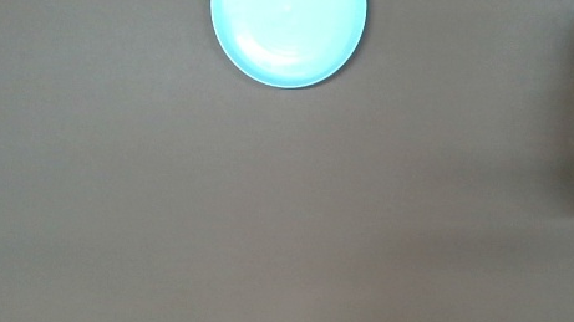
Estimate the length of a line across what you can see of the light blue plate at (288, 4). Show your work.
True size ≈ 18.4 cm
Edges: (211, 4), (365, 4)
Apparent size = 365 - 211 = 154 px
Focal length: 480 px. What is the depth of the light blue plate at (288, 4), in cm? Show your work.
Depth = focal length × true size / apparent size = 480 × 18.4 / 154 = 57.4 cm
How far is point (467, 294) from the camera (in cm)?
66.1
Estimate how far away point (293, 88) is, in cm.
60.7
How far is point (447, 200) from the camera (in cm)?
63.2
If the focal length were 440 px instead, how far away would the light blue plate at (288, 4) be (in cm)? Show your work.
Depth = focal length × true size / apparent size = 440 × 18.4 / 154 = 52.6 cm
